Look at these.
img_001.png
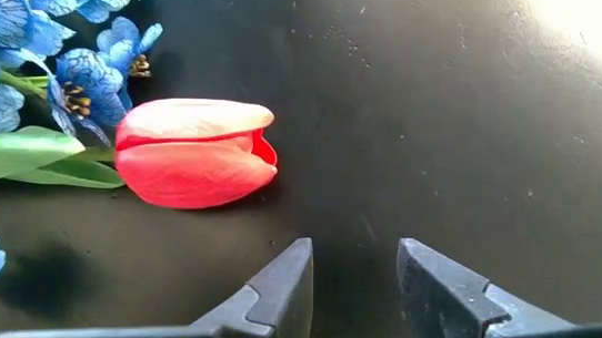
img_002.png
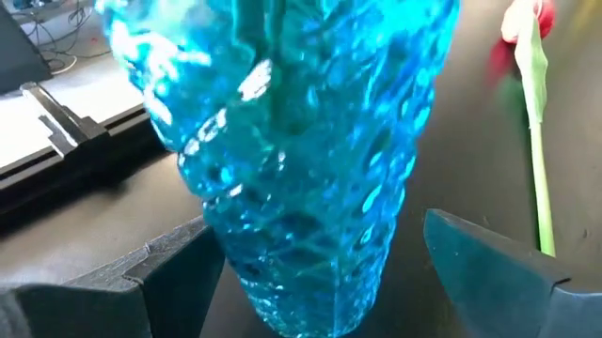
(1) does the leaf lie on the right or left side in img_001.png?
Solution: Left
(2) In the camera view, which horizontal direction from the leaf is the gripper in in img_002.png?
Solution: Left
